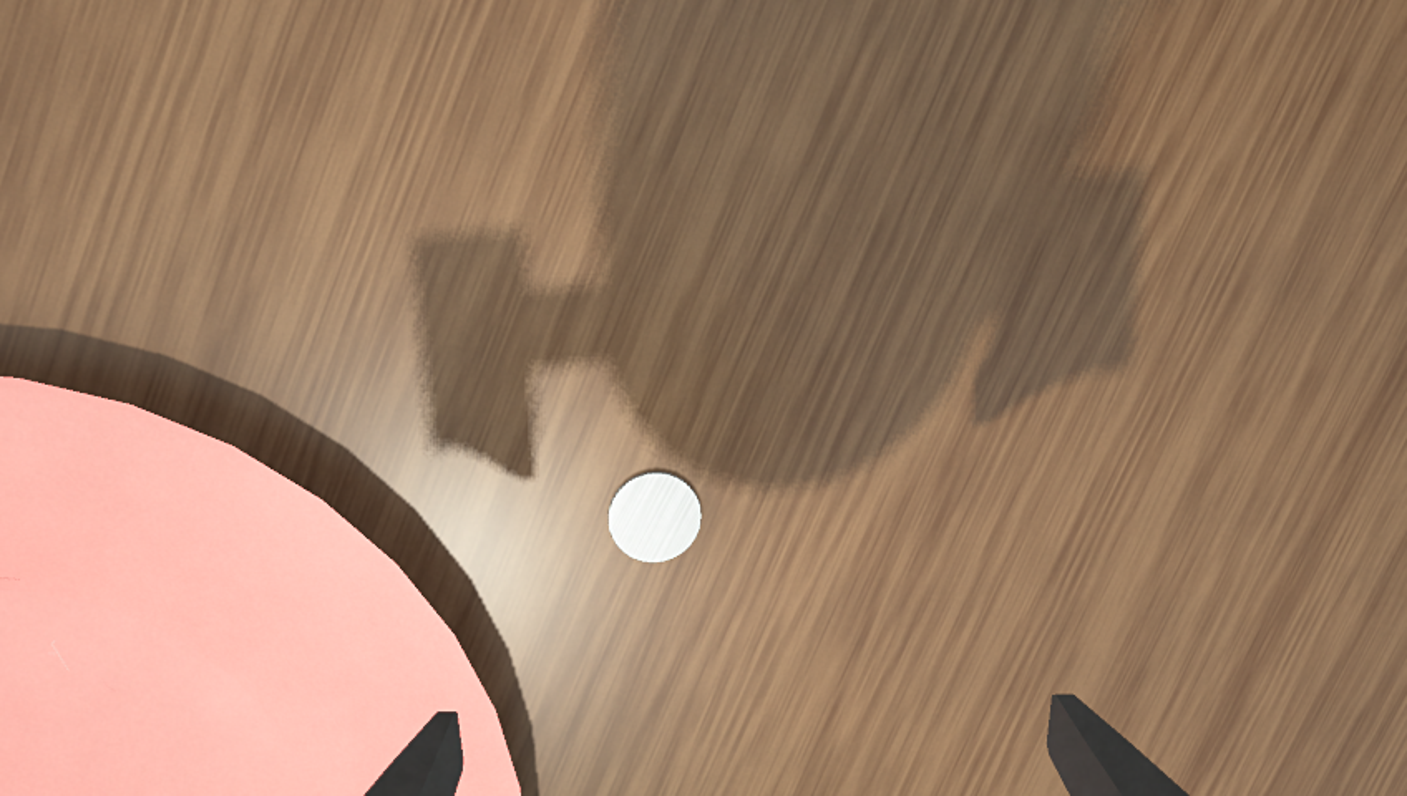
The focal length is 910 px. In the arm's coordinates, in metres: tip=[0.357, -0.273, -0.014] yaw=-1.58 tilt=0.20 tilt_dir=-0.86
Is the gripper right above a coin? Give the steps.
Coin: at (654, 516)
Going straight down, the gripper lands at: (686, 555)
Error right in the image ≈ -0.008 m
Error up in the image ≈ 0.012 m
Image right, in the arm's axes = (cos(yaw), sin(yaw)) = (cos(-1.58), sin(-1.58)) = (-0.009, -1.000)
Image up, in the arm's axes = (-sin(yaw), cos(yaw)) = (1.000, -0.009)
Move = error right · image right + error up · image up = -0.008 · (-0.009, -1.000) + 0.012 · (1.000, -0.009) = (0.012, 0.008) m
Target = tip + move = (0.357, -0.273) + (0.012, 0.008) = (0.369, -0.265) m
Distance to move = √(0.012² + 0.008²) = 0.014 m
Lined up (within 0.02 m)? 0.014 < 0.02, so yes
